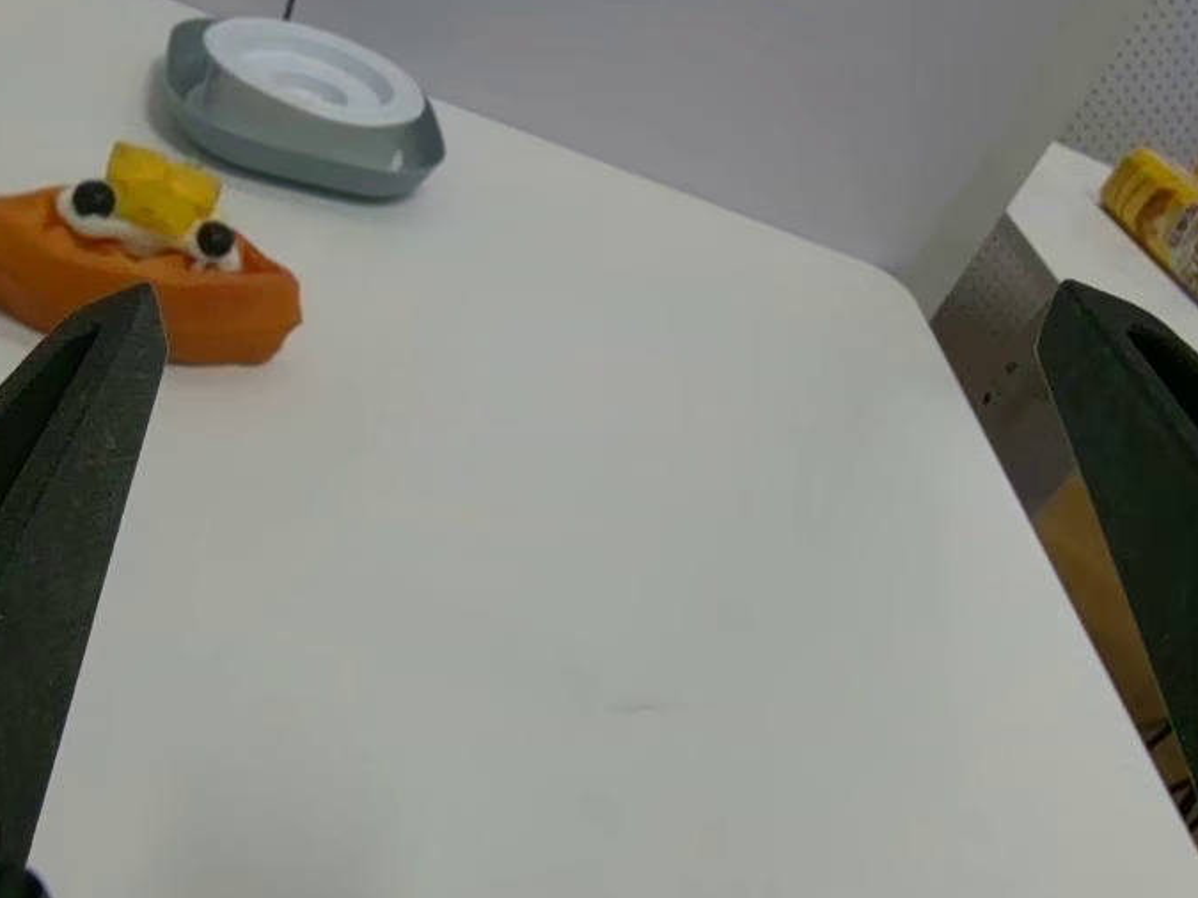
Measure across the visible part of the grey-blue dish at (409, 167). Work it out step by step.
Physical size ≈ 13.3 cm
Opposite edges: (162, 74), (443, 138)
Size in pixels = √((443 - 162)² + (138 - 74)²) = 288 px
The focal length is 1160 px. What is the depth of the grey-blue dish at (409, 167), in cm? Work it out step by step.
Distance from the camera = focal length × physical size / size in pixels = 1160 × 13.3 / 288 = 53.6 cm
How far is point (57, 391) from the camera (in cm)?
9.9
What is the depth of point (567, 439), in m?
0.439
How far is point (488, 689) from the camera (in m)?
0.325
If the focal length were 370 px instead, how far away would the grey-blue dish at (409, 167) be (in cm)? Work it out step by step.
Distance from the camera = focal length × physical size / size in pixels = 370 × 13.3 / 288 = 17.1 cm
